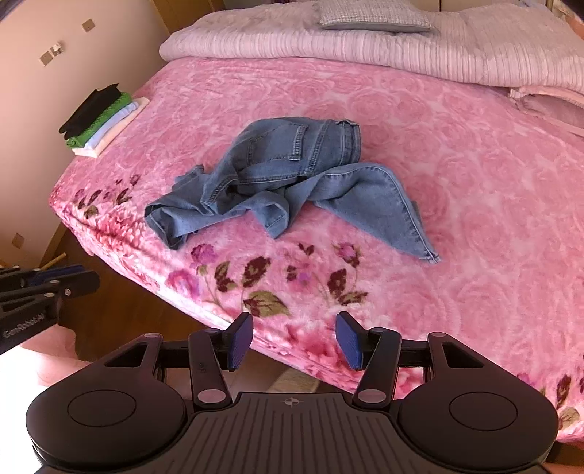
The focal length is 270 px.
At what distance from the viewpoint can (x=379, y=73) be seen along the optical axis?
67.7cm

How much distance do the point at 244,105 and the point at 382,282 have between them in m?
0.64

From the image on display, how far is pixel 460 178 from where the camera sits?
482 millimetres

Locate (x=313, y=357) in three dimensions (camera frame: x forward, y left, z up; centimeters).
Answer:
(40.1, -3.7, -16.0)

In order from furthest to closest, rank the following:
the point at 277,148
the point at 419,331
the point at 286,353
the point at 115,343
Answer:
the point at 115,343
the point at 277,148
the point at 286,353
the point at 419,331

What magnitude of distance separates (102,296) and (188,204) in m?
1.22

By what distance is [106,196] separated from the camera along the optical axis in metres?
0.67

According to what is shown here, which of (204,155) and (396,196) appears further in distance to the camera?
(204,155)

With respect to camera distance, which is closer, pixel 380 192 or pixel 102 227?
pixel 380 192

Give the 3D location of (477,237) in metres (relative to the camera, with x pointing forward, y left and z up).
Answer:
(0.419, -0.351, 0.031)

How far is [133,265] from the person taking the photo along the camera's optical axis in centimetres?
55.8

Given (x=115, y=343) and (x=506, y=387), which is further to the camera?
(x=115, y=343)

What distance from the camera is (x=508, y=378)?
0.05 metres

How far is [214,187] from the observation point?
436 mm

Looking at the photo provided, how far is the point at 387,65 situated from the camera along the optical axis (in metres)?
0.67

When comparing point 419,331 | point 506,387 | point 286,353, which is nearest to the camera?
point 506,387

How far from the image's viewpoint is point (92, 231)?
63.7cm

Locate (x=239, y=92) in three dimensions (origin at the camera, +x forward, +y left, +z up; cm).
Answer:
(76.5, 16.2, 52.8)

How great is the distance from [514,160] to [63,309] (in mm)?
2243

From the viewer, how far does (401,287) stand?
40.9 cm

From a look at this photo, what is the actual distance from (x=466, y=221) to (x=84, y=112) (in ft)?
3.97

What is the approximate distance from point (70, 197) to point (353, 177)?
37.70 inches

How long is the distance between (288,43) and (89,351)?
1738mm
